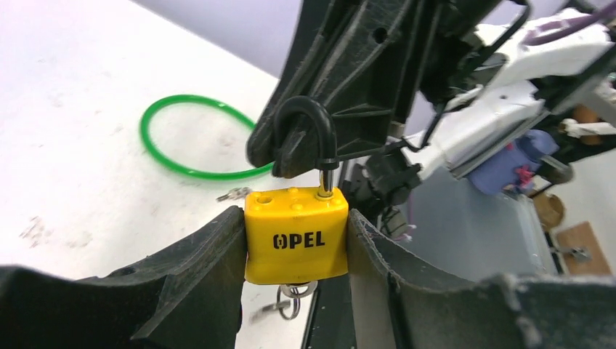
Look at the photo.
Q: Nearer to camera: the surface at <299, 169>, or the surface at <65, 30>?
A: The surface at <299, 169>
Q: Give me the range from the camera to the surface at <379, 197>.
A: 52.4 cm
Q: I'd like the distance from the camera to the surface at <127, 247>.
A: 39.0 cm
